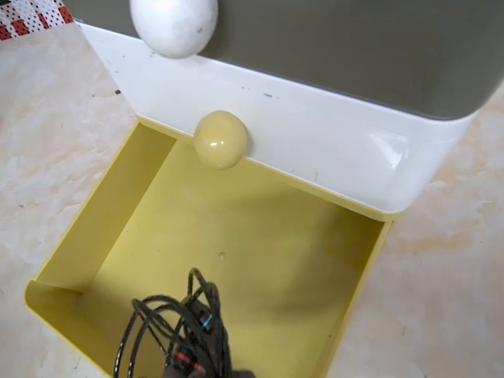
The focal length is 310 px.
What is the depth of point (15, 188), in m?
0.340
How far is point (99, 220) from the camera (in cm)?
25.4
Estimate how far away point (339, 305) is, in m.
0.223
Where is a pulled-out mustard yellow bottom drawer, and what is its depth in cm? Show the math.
Pixel: (285, 251)
Edges: (75, 220), (339, 338)
Size in pixels = √((339 − 75)² + (338 − 220)²) = 289 px
Actual size ≈ 20.8 cm
Depth = focal length × actual size / size in pixels = 310 × 20.8 / 289 = 22.3 cm
